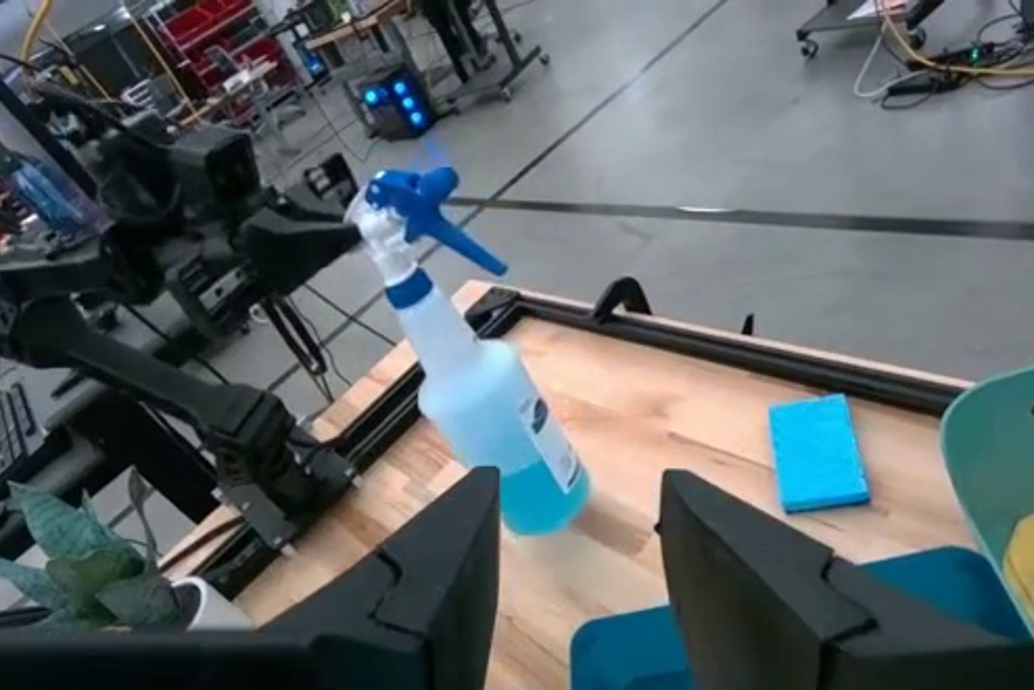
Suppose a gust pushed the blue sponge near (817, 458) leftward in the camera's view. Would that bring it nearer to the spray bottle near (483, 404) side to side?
yes
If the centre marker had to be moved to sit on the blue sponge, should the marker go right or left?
right
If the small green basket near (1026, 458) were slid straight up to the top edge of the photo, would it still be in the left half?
no
